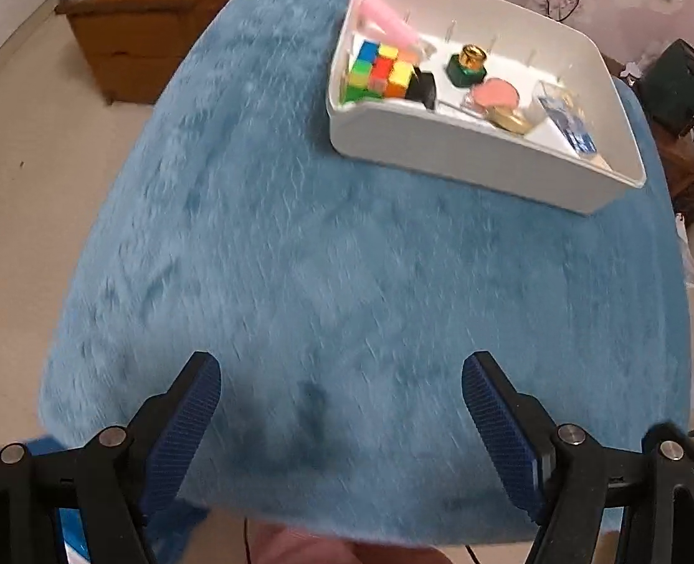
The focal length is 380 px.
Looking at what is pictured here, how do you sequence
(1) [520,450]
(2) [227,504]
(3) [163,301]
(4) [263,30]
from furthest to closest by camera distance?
(4) [263,30]
(3) [163,301]
(2) [227,504]
(1) [520,450]

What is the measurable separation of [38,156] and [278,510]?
144.7cm

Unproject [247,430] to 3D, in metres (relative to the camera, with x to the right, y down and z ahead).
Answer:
(-0.071, 0.108, 0.254)

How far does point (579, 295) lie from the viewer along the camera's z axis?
32.1 cm

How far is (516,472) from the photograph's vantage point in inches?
3.01

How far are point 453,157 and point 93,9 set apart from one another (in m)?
1.086

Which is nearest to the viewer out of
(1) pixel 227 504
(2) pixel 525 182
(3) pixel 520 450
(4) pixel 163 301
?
(3) pixel 520 450

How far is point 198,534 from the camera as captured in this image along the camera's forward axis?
75.7cm

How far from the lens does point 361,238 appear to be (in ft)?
1.023

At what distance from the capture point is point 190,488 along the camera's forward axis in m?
0.233

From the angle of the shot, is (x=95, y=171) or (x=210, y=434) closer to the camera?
(x=210, y=434)

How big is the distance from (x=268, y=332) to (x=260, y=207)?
0.105m

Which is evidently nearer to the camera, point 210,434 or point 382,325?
point 210,434

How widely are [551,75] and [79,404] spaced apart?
650mm

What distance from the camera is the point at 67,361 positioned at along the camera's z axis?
0.245 meters

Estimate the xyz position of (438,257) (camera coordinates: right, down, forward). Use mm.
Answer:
(77, -20, 315)

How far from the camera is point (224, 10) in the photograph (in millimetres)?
392

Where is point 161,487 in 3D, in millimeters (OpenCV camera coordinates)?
(-41, 47, 70)

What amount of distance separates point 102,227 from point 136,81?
1.034m

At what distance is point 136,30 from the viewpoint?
77.2 cm

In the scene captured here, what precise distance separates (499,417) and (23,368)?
1231 millimetres

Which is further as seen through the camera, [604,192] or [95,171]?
[95,171]

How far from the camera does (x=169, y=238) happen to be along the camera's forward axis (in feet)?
0.954
